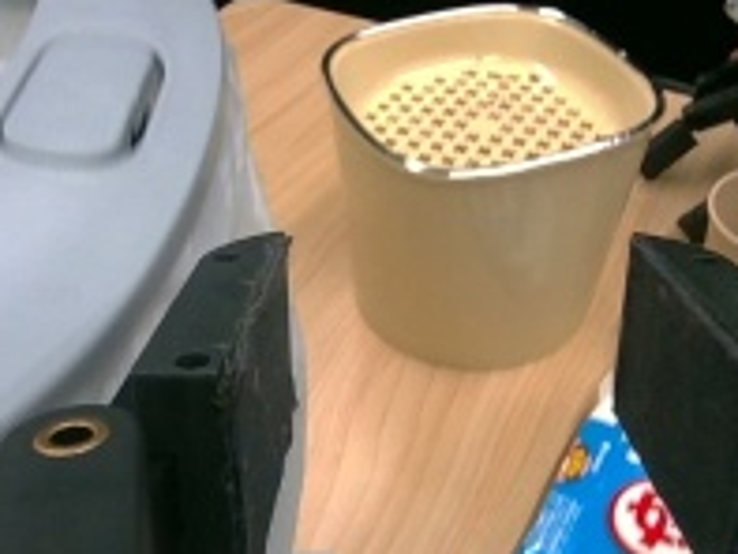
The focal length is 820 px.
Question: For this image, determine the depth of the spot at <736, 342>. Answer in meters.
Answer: 0.082 meters.

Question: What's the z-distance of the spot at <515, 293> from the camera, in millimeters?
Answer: 379 millimeters.

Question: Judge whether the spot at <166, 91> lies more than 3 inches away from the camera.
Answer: Yes.

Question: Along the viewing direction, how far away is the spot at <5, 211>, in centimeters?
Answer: 11.5 centimeters.

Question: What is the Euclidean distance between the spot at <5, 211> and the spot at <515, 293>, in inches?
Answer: 11.4 inches.

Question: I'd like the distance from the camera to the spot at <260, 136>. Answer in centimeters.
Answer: 59.1 centimeters.

